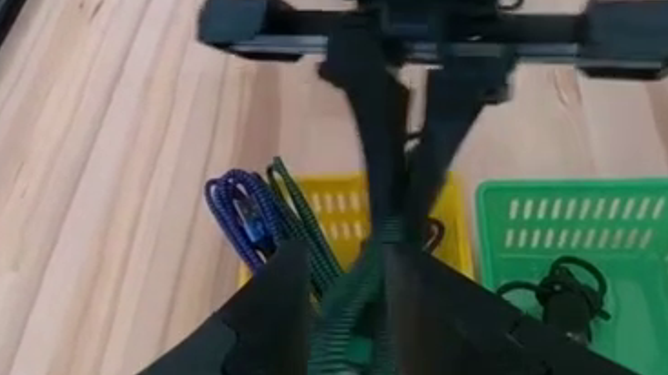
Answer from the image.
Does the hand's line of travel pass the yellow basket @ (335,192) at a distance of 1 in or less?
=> nope
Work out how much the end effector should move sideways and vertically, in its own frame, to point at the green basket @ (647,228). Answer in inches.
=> The sideways and vertical offset from the gripper's axis to the green basket @ (647,228) is 6.8 in right and 3.1 in down.
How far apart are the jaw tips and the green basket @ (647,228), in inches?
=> The gap from the gripper tips to the green basket @ (647,228) is around 10.3 in.
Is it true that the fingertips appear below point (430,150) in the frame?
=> Yep.
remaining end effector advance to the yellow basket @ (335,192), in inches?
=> Only counting the approach direction, the yellow basket @ (335,192) is forward of the fingertip plane by 8.0 in.
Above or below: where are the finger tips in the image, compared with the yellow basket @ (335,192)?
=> In the image, the finger tips are below the yellow basket @ (335,192).
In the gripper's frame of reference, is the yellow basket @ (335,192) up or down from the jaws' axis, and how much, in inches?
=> The up/down offset of the yellow basket @ (335,192) from the tool axis, in the gripper frame, is 2.6 in down.
